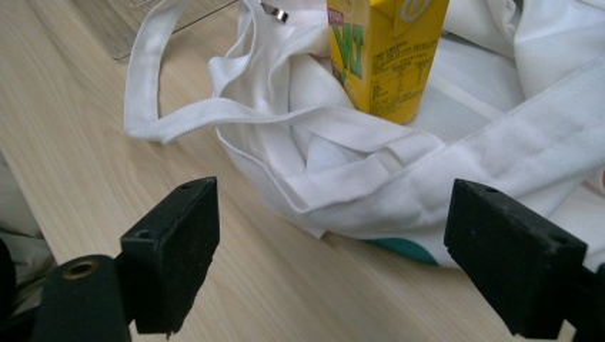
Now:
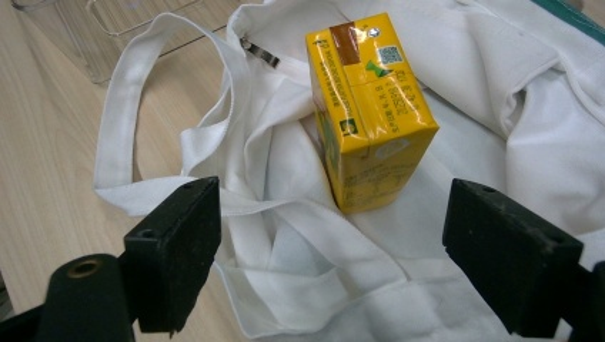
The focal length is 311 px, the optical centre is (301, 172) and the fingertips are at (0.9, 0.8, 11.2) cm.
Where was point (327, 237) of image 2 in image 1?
[359, 135]
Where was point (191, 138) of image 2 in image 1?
[220, 64]
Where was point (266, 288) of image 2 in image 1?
[306, 186]
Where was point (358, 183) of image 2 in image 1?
[385, 69]
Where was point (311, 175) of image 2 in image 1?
[333, 97]
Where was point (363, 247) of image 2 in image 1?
[397, 132]
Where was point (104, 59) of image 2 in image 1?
[121, 37]
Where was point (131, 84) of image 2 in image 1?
[151, 54]
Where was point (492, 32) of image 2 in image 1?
out of view
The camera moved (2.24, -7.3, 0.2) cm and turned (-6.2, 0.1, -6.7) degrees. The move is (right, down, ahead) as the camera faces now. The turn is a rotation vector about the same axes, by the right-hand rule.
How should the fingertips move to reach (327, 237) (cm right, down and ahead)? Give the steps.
Match in image 1: (359, 135)
Lens distortion: small
With the camera's turn undone = (359, 135) rotated by (6.2, -0.1, 6.7) degrees = (365, 108)
Disparity in y = 108 - 237 = -129 px
Pixels from centre = 108 - 172 = -64 px
Depth = (focal length * move down - pixels from centre * move ahead) / disparity = (311 * (-7.3) - (-64) * 0.2) / (-129) = (-2270.3 - (-12.8)) / (-129) = -2257.5 / (-129) = 17.5 cm
Right of the camera = (x - centre x) * depth / focal length = (327 - 301) * 17.5 / 311 = 1.5 cm
Down from the camera = (y - centre y) * depth / focal length = (237 - 172) * 17.5 / 311 = 3.7 cm
Offset = (right, down, depth) - fingertips = (1.5, 3.7, 17.5) - (0.9, 0.8, 11.2) = (0.6, 2.9, 6.3) cm
Between the fingers? no
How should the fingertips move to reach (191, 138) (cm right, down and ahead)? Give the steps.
Match in image 1: (220, 64)
Lens distortion: small
With the camera's turn undone = (220, 64) rotated by (6.2, -0.1, 6.7) degrees = (231, 15)
Disparity in y = 15 - 138 = -123 px
Pixels from centre = 15 - 172 = -157 px
Depth = (focal length * move down - pixels from centre * move ahead) / disparity = (311 * (-7.3) - (-157) * 0.2) / (-123) = (-2270.3 - (-31.4)) / (-123) = -2238.9 / (-123) = 18.2 cm
Right of the camera = (x - centre x) * depth / focal length = (191 - 301) * 18.2 / 311 = -6.4 cm
Down from the camera = (y - centre y) * depth / focal length = (138 - 172) * 18.2 / 311 = -2.0 cm
Offset = (right, down, depth) - fingertips = (-6.4, -2.0, 18.2) - (0.9, 0.8, 11.2) = (-7.3, -2.8, 7.0) cm
Between the fingers? no
